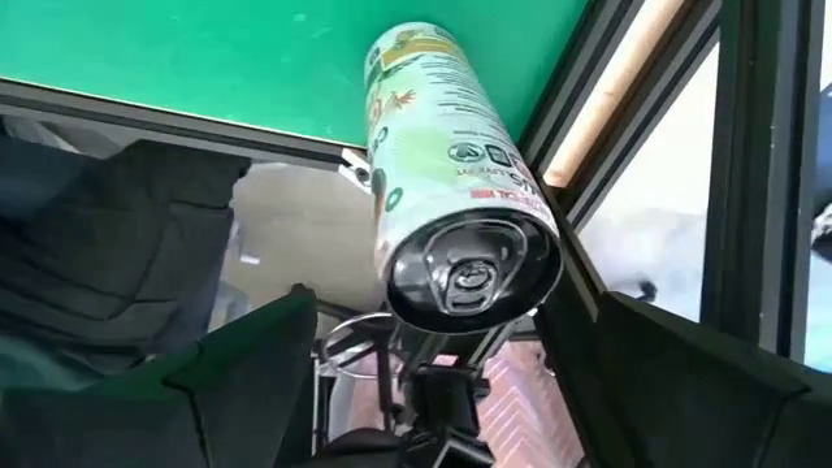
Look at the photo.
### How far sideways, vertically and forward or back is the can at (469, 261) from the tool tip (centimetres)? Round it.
0 cm right / 0 cm up / 2 cm forward

